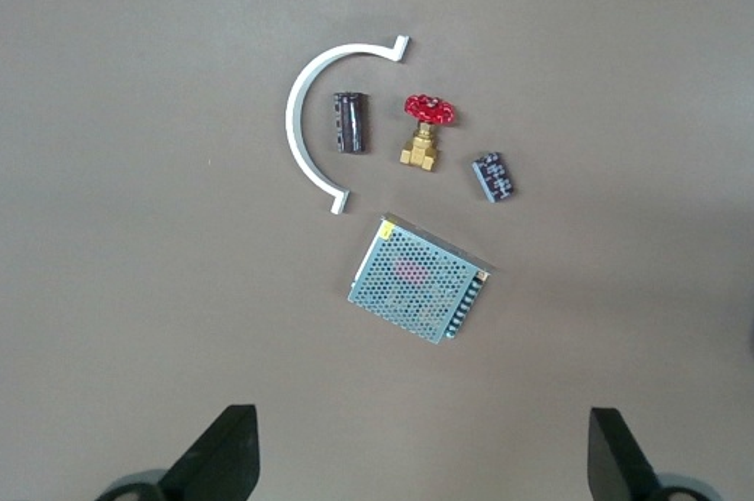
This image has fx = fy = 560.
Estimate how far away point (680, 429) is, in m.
0.65
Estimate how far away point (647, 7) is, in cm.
56.1
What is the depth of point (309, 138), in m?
0.61
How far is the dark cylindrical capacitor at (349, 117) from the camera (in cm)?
57.9
